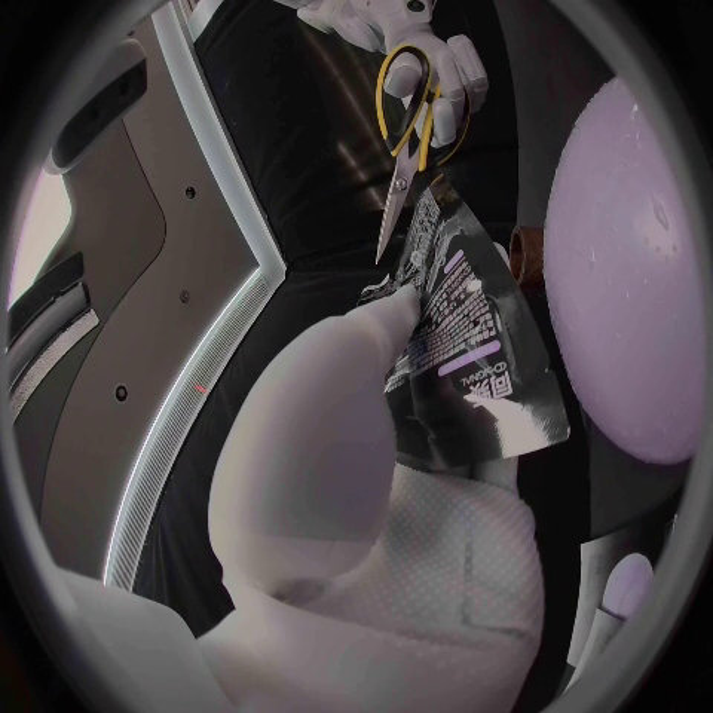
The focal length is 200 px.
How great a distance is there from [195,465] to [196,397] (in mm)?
396

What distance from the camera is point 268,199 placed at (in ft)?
4.11

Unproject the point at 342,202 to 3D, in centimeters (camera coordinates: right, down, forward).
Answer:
(-10.5, -77.9, 112.1)

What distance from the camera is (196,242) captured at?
0.97 m

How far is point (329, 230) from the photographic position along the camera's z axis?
1286 millimetres

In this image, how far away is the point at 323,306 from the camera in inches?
46.24

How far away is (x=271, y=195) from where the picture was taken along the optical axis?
3.996ft

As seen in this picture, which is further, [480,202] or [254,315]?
[254,315]

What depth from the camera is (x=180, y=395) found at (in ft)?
3.35

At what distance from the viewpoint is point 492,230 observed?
0.88 meters

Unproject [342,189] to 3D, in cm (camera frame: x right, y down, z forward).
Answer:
(-10.2, -82.2, 106.5)

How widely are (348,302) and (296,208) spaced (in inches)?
28.86

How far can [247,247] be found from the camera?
50.94 inches

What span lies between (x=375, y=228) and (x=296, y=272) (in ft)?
2.55

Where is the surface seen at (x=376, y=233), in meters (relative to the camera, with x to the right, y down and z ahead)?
(0.109, -0.621, 1.168)

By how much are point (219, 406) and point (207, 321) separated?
476 millimetres

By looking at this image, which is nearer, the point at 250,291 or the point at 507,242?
the point at 507,242

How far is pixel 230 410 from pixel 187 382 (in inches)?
16.31

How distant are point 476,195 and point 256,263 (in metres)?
1.53

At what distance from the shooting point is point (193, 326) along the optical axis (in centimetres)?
106.8

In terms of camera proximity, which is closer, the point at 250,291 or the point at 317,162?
the point at 317,162
